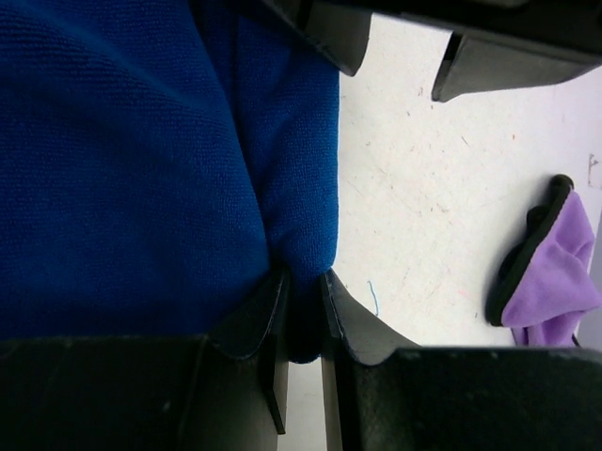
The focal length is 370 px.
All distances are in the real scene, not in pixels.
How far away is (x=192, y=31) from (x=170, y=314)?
3.85 inches

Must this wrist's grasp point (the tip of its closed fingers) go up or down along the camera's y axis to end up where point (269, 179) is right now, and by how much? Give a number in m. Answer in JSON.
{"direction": "up", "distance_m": 0.037}

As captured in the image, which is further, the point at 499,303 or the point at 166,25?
the point at 499,303

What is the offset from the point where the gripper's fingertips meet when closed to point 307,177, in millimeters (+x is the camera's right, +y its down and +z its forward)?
(1, -38, -14)

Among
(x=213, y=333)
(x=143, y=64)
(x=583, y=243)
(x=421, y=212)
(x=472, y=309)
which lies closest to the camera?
(x=213, y=333)

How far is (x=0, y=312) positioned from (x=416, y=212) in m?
0.212

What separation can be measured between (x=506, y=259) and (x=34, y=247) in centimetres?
34.5

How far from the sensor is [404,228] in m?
0.234

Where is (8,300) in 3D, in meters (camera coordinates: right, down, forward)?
(-0.086, 0.020, 0.104)

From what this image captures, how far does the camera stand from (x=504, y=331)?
34.4cm

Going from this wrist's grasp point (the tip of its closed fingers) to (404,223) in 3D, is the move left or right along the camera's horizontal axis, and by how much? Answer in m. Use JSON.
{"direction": "right", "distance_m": 0.062}

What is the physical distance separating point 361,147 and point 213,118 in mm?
102

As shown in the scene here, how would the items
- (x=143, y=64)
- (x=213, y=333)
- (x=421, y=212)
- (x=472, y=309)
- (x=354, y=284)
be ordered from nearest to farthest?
(x=213, y=333) → (x=143, y=64) → (x=354, y=284) → (x=421, y=212) → (x=472, y=309)

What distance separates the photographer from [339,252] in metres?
0.198

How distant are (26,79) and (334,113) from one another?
0.311 feet

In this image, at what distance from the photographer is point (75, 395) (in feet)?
0.101

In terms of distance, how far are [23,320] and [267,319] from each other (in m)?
0.075

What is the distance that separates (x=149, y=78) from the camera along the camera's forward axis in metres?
0.113

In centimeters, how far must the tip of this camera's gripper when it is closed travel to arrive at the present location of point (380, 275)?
8.5

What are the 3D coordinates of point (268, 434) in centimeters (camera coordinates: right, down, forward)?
(-0.8, 3.8, 6.9)

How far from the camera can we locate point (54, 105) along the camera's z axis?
0.105 meters

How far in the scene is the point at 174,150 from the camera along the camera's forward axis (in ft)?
0.381

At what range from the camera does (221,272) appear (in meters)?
0.126

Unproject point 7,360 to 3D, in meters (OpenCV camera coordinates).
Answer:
(-0.027, 0.011, 0.033)

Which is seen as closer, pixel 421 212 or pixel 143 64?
pixel 143 64

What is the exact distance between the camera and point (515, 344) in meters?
0.361

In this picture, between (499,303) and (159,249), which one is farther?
(499,303)
